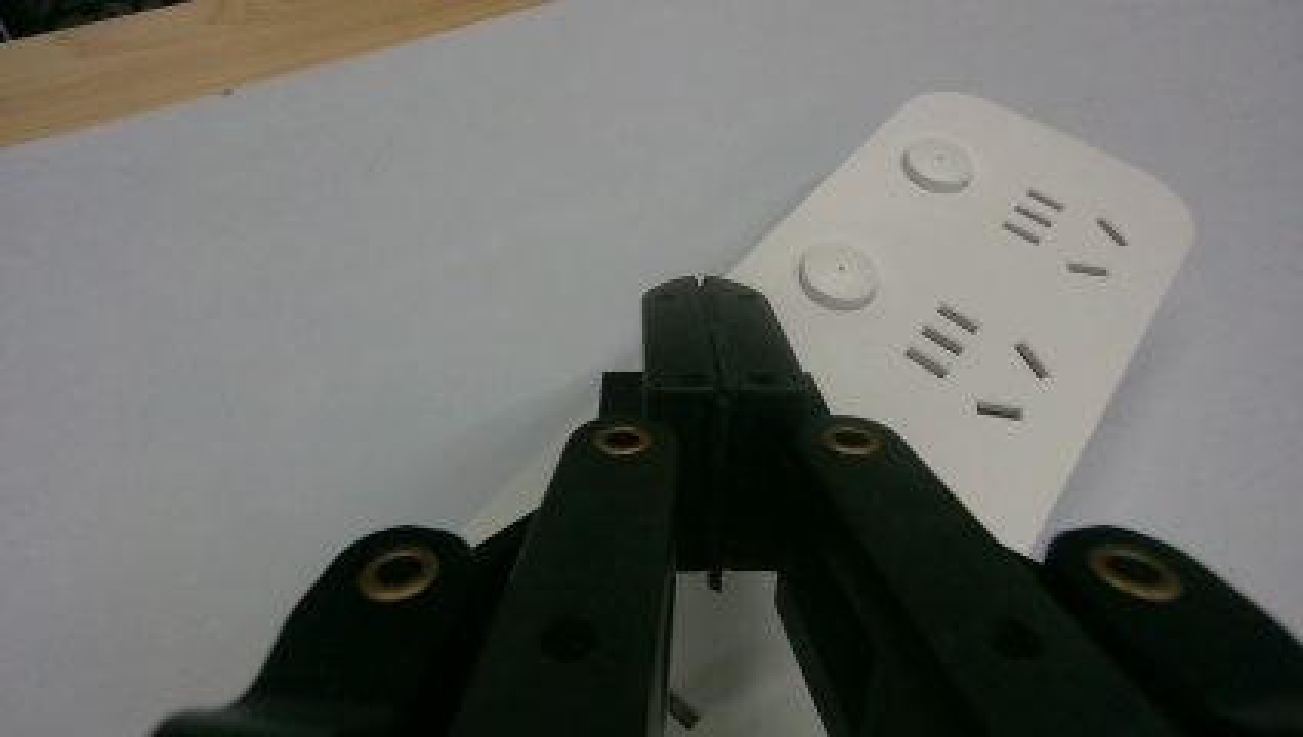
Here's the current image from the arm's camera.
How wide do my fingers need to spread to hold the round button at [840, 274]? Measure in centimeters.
1.4 cm
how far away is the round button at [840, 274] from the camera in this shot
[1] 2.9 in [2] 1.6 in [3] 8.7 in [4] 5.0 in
[4] 5.0 in
